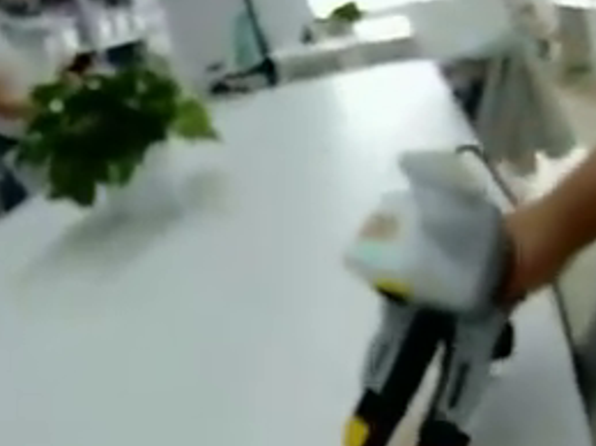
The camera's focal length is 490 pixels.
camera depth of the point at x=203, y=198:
887 millimetres
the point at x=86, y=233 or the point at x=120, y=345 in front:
the point at x=120, y=345
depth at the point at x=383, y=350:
296 millimetres
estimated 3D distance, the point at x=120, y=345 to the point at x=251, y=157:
634 millimetres
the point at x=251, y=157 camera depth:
1061 millimetres
